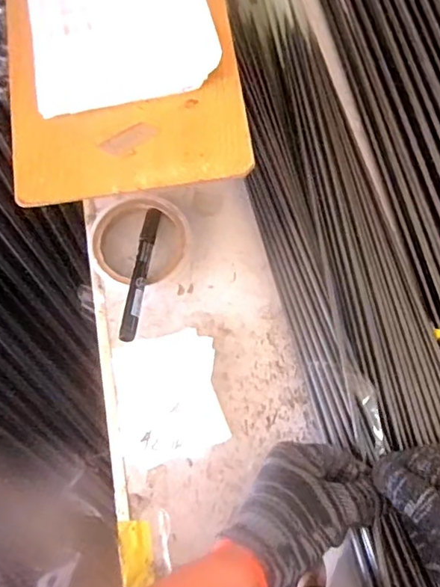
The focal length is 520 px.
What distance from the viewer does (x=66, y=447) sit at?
927 millimetres

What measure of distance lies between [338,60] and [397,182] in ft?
0.543

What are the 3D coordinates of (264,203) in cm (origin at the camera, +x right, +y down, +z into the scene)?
(4.3, -8.4, 49.1)

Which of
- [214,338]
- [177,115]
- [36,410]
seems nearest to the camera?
[177,115]

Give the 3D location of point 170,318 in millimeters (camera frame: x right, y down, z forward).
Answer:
(-46, 24, 513)

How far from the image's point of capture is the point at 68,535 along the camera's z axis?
37.06 inches

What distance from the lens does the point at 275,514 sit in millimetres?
337

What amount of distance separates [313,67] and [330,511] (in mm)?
426

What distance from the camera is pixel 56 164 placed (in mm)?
436

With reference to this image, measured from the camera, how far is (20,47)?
47.4 cm

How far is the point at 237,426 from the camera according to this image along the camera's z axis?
47.7cm

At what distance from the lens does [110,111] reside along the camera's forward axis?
45.6 cm

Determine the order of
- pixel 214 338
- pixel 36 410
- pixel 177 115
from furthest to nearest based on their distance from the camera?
pixel 36 410 → pixel 214 338 → pixel 177 115

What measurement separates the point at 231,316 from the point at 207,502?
170mm

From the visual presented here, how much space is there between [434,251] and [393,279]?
0.051m

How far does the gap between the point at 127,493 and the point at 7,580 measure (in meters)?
0.563

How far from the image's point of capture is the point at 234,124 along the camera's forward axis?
0.442m

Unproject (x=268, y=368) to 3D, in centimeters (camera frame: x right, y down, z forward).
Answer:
(4.7, 7.1, 49.2)

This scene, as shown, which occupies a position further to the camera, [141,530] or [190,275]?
[190,275]

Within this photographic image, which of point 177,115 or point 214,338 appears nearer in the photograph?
point 177,115

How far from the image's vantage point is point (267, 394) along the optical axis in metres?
0.485

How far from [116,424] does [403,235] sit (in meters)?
0.324

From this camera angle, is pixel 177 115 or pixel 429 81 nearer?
pixel 177 115
